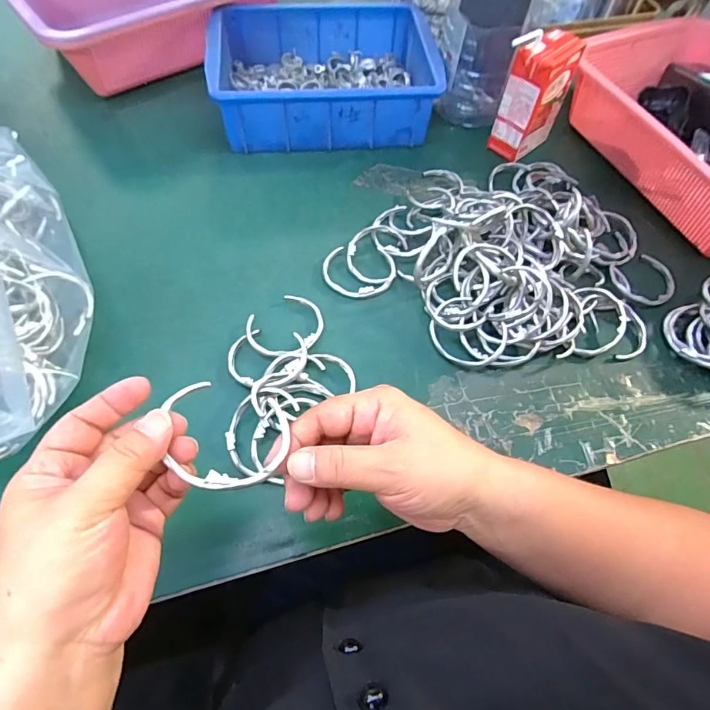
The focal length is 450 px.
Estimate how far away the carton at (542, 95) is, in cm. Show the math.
Edge pixels: (555, 29), (508, 161)
Real span ≈ 14.8 cm
Span in pixels = √((555 − 508)² + (161 − 29)²) = 140 px
Distance = focal length × real span ÷ span in pixels = 450 × 14.8 ÷ 140 = 47.6 cm
